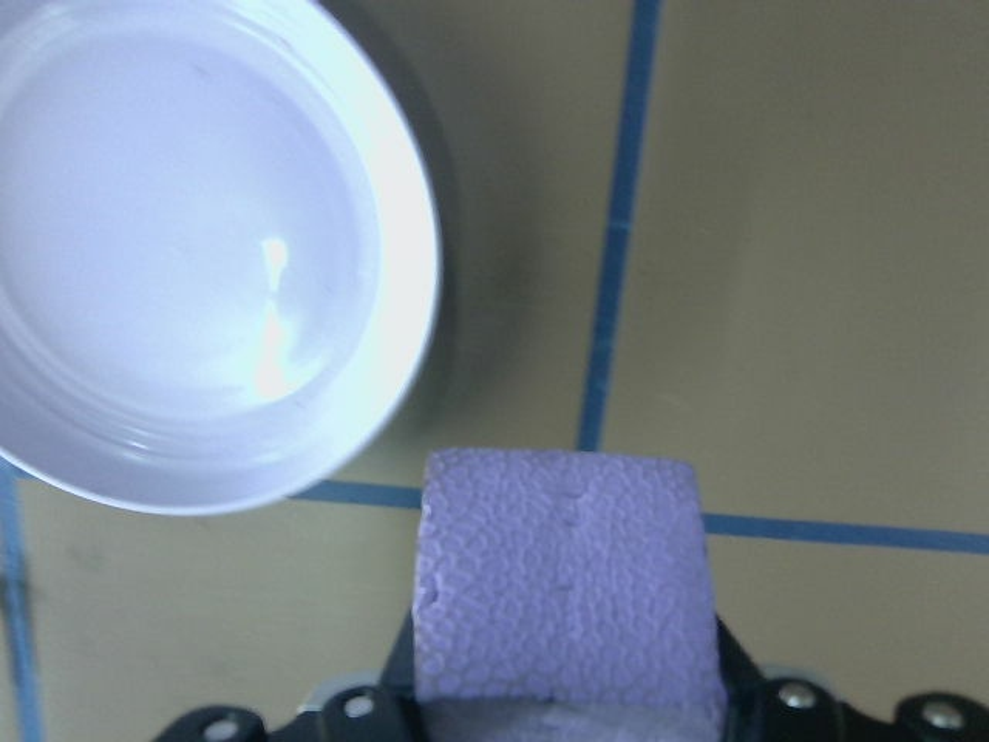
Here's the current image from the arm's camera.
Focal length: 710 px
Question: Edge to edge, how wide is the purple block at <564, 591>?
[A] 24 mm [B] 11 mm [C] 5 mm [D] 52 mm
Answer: D

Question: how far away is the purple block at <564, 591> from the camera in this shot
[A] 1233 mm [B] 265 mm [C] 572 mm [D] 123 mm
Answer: D

